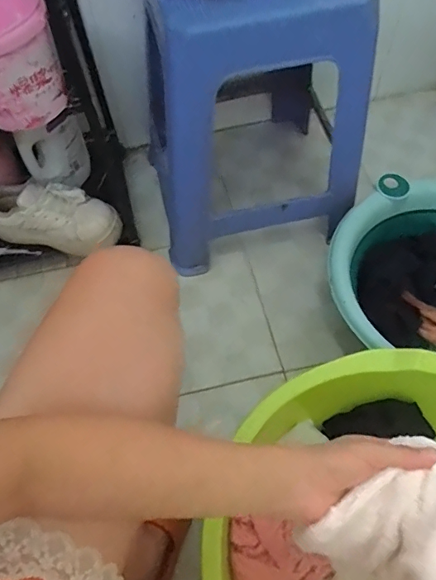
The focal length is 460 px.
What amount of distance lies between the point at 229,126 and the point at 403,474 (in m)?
0.81

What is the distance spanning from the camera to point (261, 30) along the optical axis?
1.799 feet

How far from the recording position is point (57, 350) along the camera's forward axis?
0.41 meters

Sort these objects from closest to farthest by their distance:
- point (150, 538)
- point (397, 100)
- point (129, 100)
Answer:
1. point (150, 538)
2. point (129, 100)
3. point (397, 100)

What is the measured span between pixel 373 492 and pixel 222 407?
39.3cm

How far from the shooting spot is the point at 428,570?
1.140ft

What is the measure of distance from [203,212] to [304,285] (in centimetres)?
23.4

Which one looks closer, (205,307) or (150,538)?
(150,538)

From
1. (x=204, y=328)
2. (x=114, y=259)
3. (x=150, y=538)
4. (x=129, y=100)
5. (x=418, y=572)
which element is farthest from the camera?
(x=129, y=100)

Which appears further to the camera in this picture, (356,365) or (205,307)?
(205,307)

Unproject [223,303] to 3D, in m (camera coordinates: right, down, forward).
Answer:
(0.010, 0.024, 0.841)

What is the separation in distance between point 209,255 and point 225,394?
26.4cm

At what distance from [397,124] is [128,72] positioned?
601 millimetres

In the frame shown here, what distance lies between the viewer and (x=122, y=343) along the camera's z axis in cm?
42.4

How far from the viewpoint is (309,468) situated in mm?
398

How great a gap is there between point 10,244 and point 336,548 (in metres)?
0.72

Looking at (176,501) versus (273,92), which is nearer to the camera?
(176,501)

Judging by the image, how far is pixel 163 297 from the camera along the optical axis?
44.5cm

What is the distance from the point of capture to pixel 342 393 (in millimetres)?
618

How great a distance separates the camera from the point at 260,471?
389 millimetres

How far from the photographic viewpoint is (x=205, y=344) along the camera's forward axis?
80.2 centimetres

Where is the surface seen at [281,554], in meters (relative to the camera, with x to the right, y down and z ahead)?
(0.071, 0.297, 0.537)

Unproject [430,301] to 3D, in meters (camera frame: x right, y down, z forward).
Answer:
(0.313, 0.017, 0.695)
